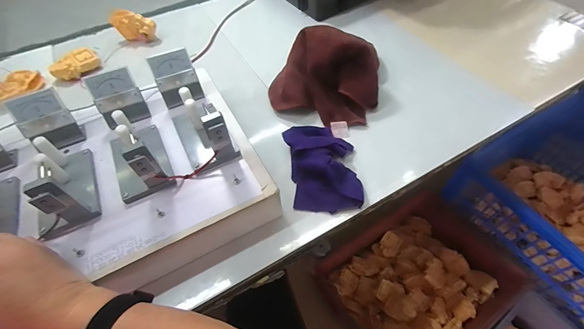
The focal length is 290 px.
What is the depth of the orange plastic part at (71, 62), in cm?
62.1
